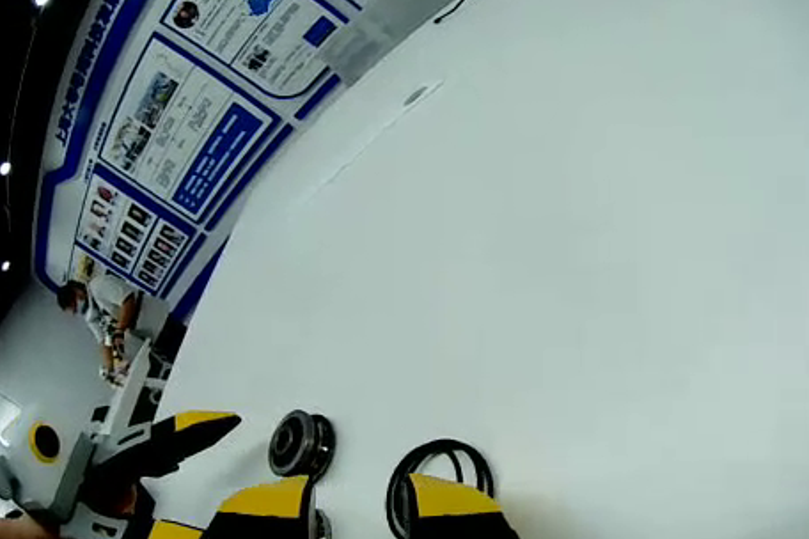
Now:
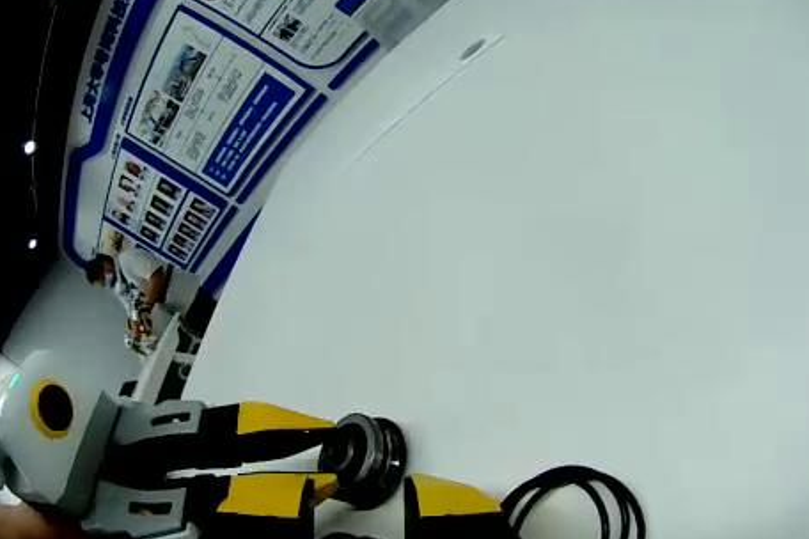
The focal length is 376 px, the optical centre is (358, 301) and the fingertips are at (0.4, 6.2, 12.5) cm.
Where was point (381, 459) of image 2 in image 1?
[313, 444]
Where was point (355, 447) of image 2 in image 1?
[294, 435]
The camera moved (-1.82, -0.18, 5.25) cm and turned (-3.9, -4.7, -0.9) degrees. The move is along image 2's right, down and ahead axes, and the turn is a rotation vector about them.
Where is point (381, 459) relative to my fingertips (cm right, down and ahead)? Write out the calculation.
In image 1: (313, 444)
Lens distortion: small
Without the rotation = (313, 444) rotated by (3.9, 4.7, 0.9) degrees = (343, 414)
Disparity in y = 414 − 459 = -45 px
Pixels from centre = 414 − 301 = 113 px
Depth = (focal length × move down − pixels from centre × move ahead) ÷ disparity = (376 × (-0.18) − 113 × 5.25) ÷ (-45) = (-67.68 − 593.25) ÷ (-45) = -660.93 ÷ (-45) = 14.7 cm
Right of the camera ≈ 1.0 cm
Down from the camera ≈ 6.6 cm
From the fingertips = (right, down, depth) − fingertips = (1.0, 6.6, 14.7) − (0.4, 6.2, 12.5) = (0.6, 0.4, 2.2) cm
Would the fingertips close on that exact spot? no
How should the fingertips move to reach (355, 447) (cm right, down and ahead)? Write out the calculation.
In image 1: (294, 435)
Lens distortion: small
Without the rotation = (294, 435) rotated by (3.9, 4.7, 0.9) degrees = (325, 405)
Disparity in y = 405 − 447 = -42 px
Pixels from centre = 405 − 301 = 104 px
Depth = (focal length × move down − pixels from centre × move ahead) ÷ disparity = (376 × (-0.18) − 104 × 5.25) ÷ (-42) = (-67.68 − 546) ÷ (-42) = -613.68 ÷ (-42) = 14.6 cm
Right of the camera ≈ -0.1 cm
Down from the camera ≈ 6.0 cm
From the fingertips = (right, down, depth) − fingertips = (-0.1, 6.0, 14.6) − (0.4, 6.2, 12.5) = (-0.5, -0.2, 2.1) cm
Would the fingertips close on that exact spot? no
